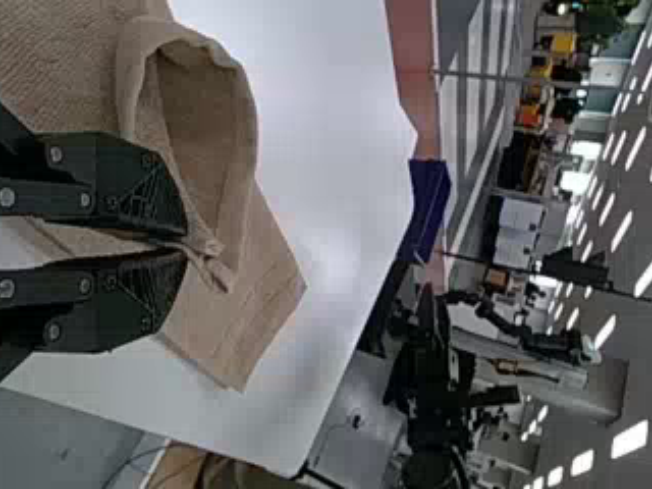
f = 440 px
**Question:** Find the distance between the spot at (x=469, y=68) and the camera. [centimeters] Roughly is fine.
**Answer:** It's about 455 cm away.

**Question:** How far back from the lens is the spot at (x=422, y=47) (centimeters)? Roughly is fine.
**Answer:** Depth: 322 cm.

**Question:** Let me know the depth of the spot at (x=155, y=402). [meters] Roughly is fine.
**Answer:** Around 0.40 m.

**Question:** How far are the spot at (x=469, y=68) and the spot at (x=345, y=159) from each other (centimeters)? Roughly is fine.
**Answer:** About 453 cm.

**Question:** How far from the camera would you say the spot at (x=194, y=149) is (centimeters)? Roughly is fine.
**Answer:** Depth: 33 cm.

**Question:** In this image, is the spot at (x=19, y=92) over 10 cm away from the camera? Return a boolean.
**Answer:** True

